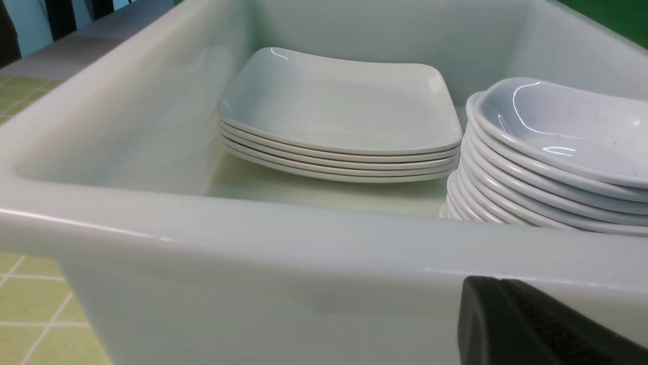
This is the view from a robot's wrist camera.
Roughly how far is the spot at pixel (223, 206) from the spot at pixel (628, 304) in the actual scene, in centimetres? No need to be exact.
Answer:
Looks like 13 cm.
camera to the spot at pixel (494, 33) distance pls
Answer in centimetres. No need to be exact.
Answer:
Roughly 57 cm.
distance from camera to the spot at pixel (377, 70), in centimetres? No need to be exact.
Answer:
About 58 cm.
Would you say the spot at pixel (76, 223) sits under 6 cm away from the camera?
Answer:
no
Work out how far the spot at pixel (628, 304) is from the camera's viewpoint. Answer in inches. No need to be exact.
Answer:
Roughly 5 in from the viewpoint.
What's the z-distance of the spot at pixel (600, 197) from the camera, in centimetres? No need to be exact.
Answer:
The depth is 21 cm.
